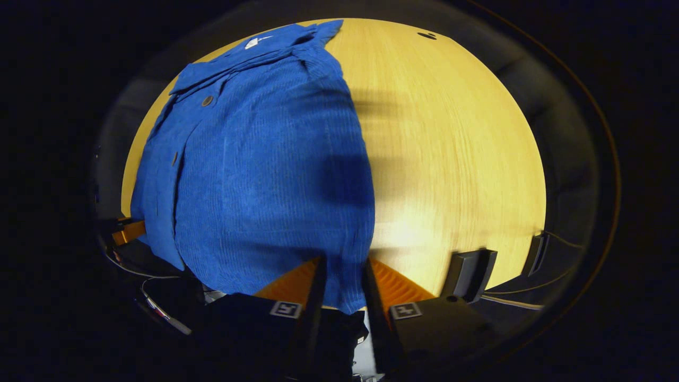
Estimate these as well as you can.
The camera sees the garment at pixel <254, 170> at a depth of 14 cm.
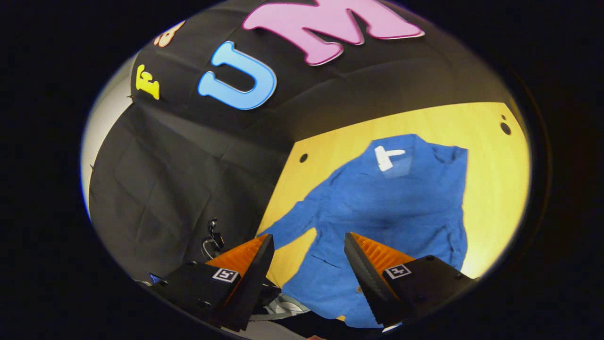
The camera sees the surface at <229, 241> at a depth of 93 cm.
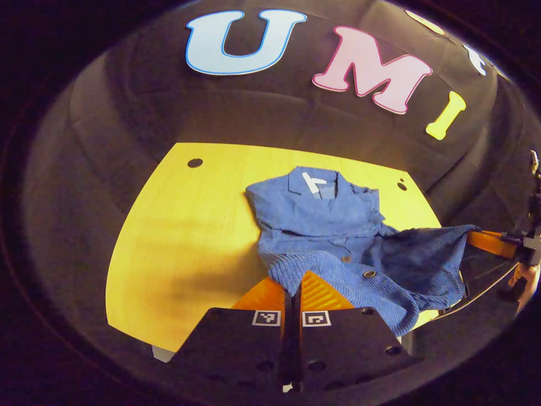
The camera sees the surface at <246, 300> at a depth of 9 cm.
